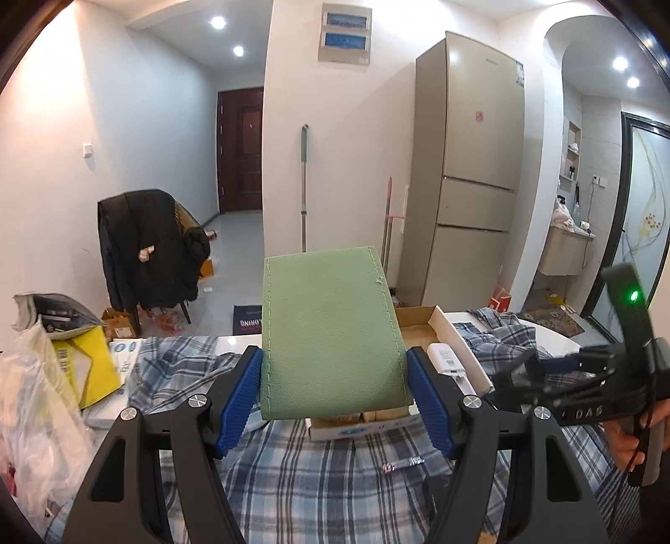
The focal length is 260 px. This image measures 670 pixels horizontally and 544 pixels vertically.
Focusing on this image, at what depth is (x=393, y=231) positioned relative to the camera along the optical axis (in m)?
1.681

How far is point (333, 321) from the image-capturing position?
122mm

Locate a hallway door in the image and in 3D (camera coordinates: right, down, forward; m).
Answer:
[241,151], at (-1.466, -2.065, 3.483)

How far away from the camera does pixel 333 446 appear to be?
24.5cm

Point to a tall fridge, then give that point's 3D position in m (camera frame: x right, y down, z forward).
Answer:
(477, 167), at (0.714, -0.577, 1.055)

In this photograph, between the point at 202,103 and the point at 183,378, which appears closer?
the point at 183,378

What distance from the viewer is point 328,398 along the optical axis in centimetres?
9.8

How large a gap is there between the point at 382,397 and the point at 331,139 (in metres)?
1.577

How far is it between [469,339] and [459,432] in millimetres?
385

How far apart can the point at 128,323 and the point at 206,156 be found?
2882 mm

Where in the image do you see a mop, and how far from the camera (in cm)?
(303, 184), 148.6 cm

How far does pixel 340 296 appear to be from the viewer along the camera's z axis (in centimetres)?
13.1

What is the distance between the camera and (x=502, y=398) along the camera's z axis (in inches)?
6.66

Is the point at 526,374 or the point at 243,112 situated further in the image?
the point at 243,112

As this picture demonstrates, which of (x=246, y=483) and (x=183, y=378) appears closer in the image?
(x=246, y=483)

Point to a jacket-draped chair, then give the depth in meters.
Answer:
(146, 234), 1.032 meters

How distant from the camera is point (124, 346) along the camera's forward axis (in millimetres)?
310

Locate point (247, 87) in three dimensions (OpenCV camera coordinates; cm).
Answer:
(-135.3, -304.0, 298.2)

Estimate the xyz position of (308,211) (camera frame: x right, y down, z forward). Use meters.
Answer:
(-0.163, -0.449, 1.581)

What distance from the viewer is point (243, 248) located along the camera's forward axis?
2664 mm

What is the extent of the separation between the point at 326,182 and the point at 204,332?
1.203 metres
